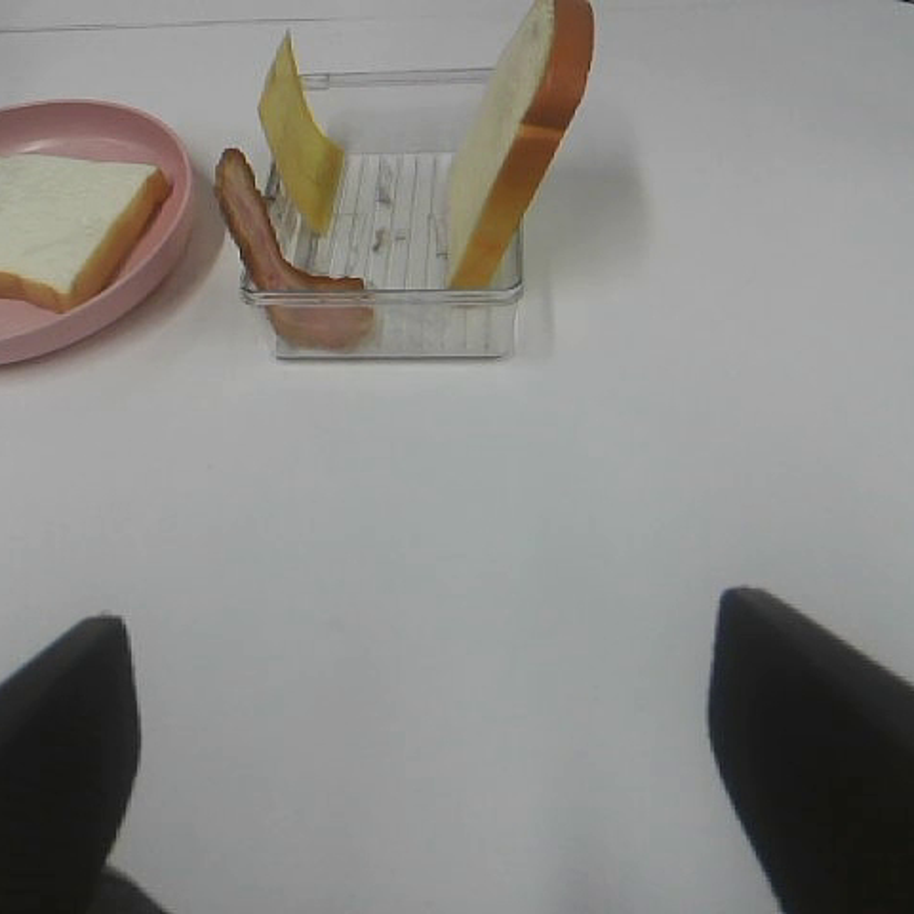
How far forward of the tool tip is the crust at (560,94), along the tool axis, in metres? 0.329 m
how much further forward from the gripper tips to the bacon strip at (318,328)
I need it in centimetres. 34.6 cm
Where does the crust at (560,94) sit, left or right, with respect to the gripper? right
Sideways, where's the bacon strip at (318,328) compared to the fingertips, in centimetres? left 3.5 cm
